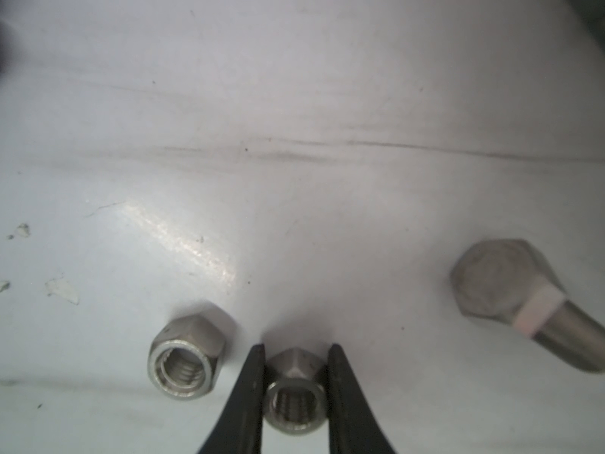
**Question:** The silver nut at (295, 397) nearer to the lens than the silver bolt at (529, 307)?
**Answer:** No.

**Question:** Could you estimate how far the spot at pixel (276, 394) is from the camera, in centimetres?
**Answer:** I'd estimate 9.0 cm.

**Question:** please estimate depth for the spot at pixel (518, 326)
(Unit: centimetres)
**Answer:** About 6.8 cm.

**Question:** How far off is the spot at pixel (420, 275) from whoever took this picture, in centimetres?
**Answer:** It's roughly 9.0 cm from the lens.

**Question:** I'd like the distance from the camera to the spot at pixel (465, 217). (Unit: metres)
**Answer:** Roughly 0.086 m from the viewpoint.

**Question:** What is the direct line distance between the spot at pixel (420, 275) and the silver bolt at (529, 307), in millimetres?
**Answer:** Around 29 mm, point to point.

